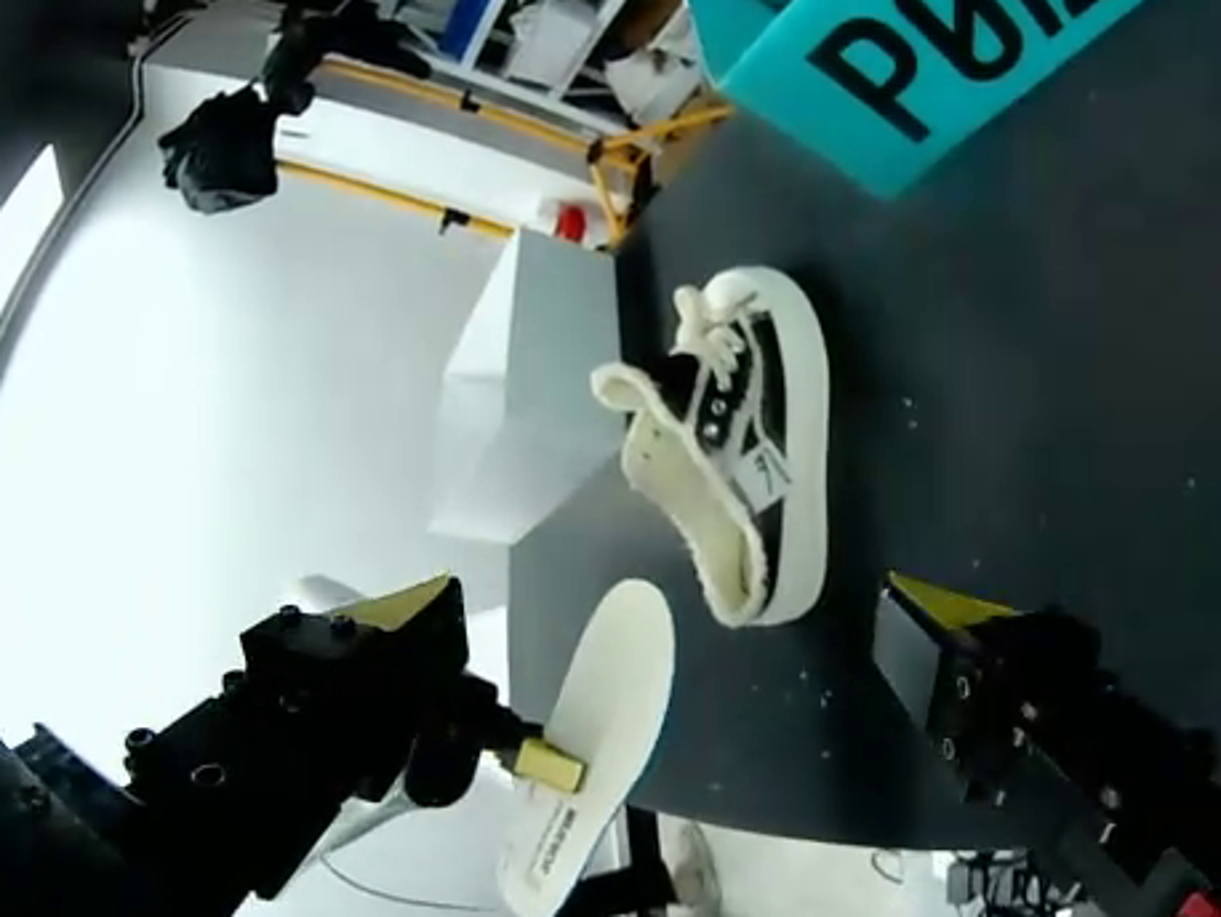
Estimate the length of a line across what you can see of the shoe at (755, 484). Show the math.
True size: about 23.9 cm
Opposite edges: (677, 288), (807, 612)
Size in the image = sqrt((807 - 677)^2 + (612 - 288)^2) = 349 px
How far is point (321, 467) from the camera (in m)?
1.501
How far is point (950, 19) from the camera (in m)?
0.230
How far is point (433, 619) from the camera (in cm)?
9.5
